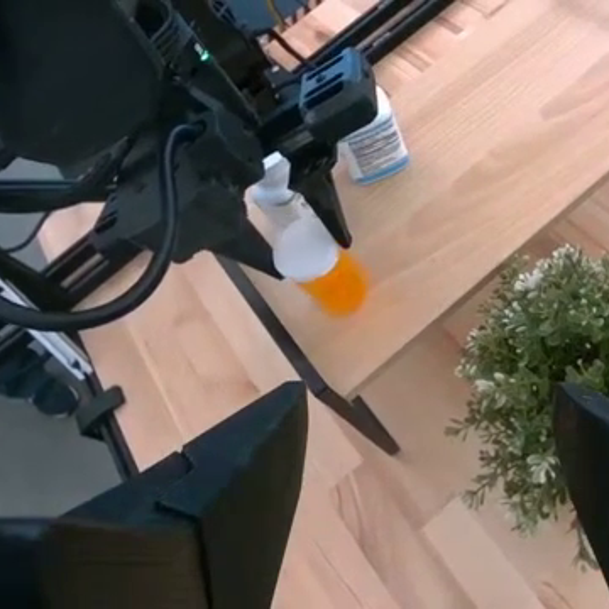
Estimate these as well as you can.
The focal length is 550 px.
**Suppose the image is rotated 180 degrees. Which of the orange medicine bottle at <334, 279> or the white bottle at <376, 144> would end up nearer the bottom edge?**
The white bottle

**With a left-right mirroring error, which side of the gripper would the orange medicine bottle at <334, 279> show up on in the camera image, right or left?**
Right

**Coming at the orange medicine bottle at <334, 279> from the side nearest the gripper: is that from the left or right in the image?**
Right

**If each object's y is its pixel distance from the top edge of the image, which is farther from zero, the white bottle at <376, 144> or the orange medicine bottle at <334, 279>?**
The orange medicine bottle

